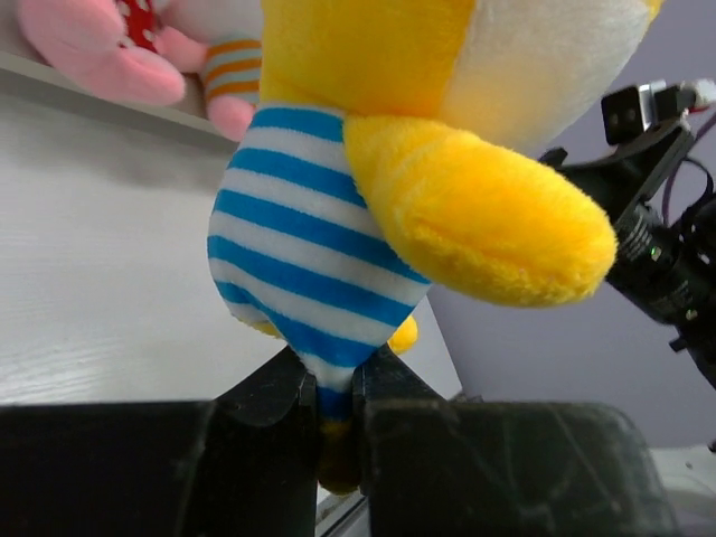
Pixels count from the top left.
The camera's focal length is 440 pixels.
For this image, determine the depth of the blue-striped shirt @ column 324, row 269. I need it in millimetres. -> Approx. 88 mm.
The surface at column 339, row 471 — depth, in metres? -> Approx. 0.091 m.
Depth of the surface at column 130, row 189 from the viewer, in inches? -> Approx. 14.9 in.
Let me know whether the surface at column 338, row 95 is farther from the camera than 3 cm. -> Yep.
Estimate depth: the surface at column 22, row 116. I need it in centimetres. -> Approx. 32.5 cm.
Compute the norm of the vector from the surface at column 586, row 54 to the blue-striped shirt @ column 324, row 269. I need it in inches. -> Approx. 2.5 in.
